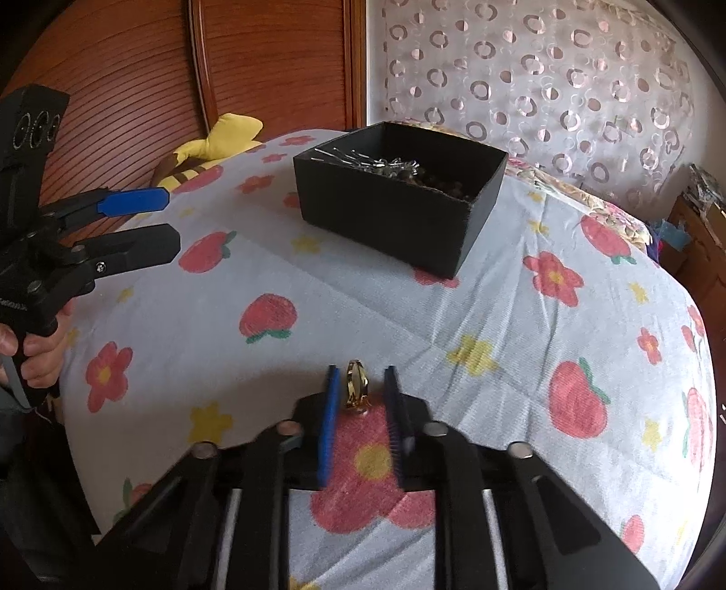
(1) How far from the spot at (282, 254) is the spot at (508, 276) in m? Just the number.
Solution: 0.159
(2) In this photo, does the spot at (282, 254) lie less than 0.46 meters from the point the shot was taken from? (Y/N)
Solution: Y
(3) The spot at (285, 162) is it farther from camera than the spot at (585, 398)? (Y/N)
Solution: Y
